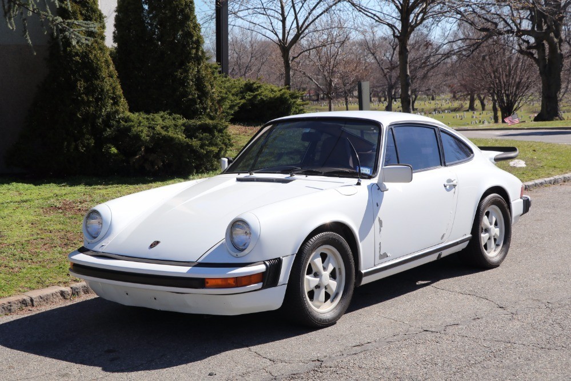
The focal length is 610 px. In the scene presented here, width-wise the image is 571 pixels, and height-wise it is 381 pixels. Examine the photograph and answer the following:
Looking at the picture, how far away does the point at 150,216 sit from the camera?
15.5 feet

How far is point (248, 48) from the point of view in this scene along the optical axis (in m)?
69.4

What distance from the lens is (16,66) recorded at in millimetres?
11227

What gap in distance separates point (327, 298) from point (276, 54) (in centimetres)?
5019

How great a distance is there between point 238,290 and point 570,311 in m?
2.58

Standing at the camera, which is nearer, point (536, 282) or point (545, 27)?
point (536, 282)

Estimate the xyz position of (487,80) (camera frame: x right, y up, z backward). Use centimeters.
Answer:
(1569, 853, -4741)

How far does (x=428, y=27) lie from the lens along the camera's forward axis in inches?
910

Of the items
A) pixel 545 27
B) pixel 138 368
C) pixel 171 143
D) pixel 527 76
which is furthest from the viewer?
pixel 527 76

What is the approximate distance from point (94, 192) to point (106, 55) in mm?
2774

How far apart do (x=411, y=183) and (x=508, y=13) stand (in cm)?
3020

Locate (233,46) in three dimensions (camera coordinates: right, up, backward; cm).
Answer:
(-576, 1598, -6769)

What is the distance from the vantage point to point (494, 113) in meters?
55.1

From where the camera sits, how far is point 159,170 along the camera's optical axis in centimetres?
1052

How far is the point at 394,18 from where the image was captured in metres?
18.3

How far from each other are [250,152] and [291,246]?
1.81 metres

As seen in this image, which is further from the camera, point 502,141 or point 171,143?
point 502,141

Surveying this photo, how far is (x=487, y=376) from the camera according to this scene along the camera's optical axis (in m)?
3.52

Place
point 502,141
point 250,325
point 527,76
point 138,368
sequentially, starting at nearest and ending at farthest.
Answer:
point 138,368
point 250,325
point 502,141
point 527,76

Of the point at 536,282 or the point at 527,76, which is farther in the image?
the point at 527,76

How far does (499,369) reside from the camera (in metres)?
3.62

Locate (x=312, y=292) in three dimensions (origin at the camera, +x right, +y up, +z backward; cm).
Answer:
(19, -74, -443)

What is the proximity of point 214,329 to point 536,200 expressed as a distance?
730 centimetres
